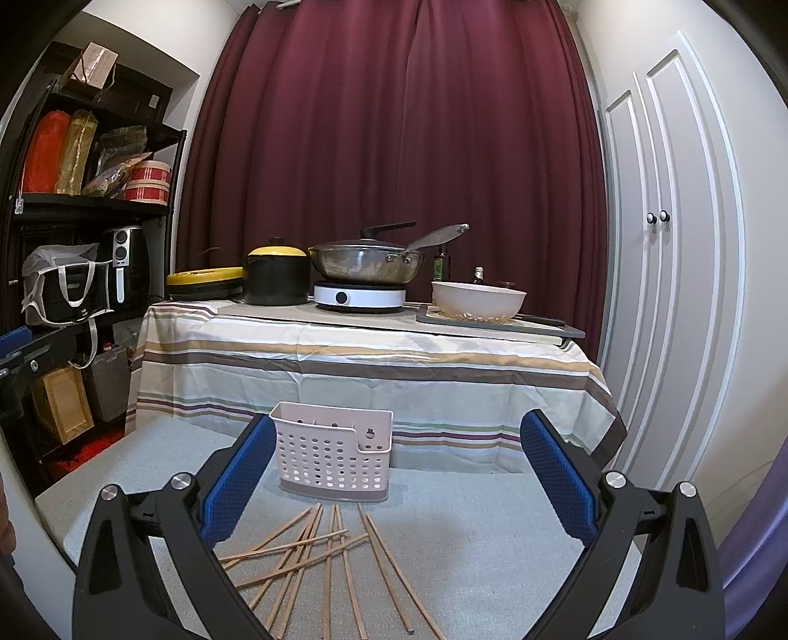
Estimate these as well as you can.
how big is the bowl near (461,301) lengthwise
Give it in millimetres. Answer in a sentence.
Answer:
The real-world length of the bowl near (461,301) comes to approximately 207 mm.
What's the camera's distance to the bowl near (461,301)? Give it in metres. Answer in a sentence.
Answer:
The depth of the bowl near (461,301) is 0.646 m.
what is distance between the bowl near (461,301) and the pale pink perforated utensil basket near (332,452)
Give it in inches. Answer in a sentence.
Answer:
The Euclidean distance from the bowl near (461,301) to the pale pink perforated utensil basket near (332,452) measures 16.2 in.
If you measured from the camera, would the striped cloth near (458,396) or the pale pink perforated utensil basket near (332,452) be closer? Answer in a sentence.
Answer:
Weighing the striped cloth near (458,396) against the pale pink perforated utensil basket near (332,452) for camera distance, the nearer is the pale pink perforated utensil basket.
